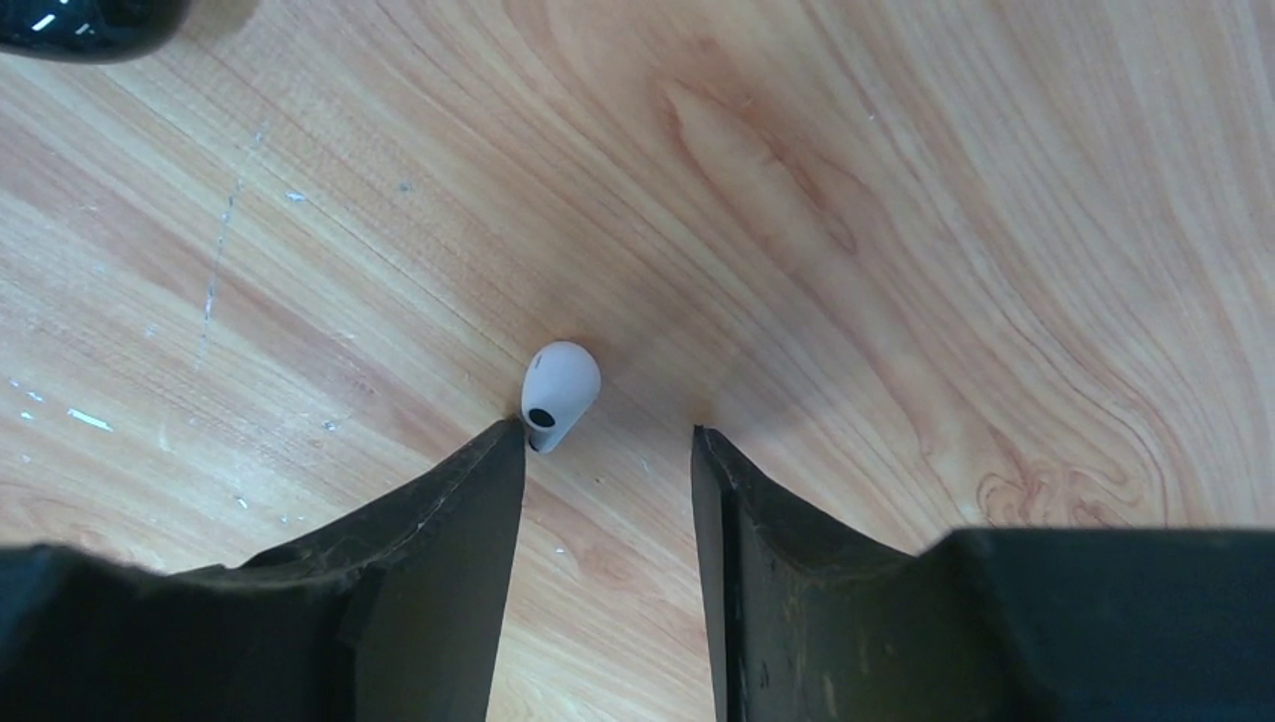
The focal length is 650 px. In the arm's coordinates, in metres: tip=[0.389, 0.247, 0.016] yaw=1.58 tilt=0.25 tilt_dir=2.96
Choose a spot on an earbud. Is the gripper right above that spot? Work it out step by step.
Earbud: pixel (564, 376)
Spot straight below the gripper: (605, 430)
Offset right in the image: about -0.008 m
Offset up in the image: about 0.024 m
Image right, in the arm's axes = (cos(yaw), sin(yaw)) = (cos(1.58), sin(1.58)) = (-0.009, 1.000)
Image up, in the arm's axes = (-sin(yaw), cos(yaw)) = (-1.000, -0.009)
Move = offset right * image right + offset up * image up = -0.008 * (-0.009, 1.000) + 0.024 * (-1.000, -0.009) = (-0.024, -0.008) m
New position = tip + move = (0.389, 0.247) + (-0.024, -0.008) = (0.365, 0.239) m
Distance to move = sqrt((-0.024)^2 + (-0.008)^2) = 0.025 m
Lined up (within 0.02 m)? 0.025 >= 0.02, so no
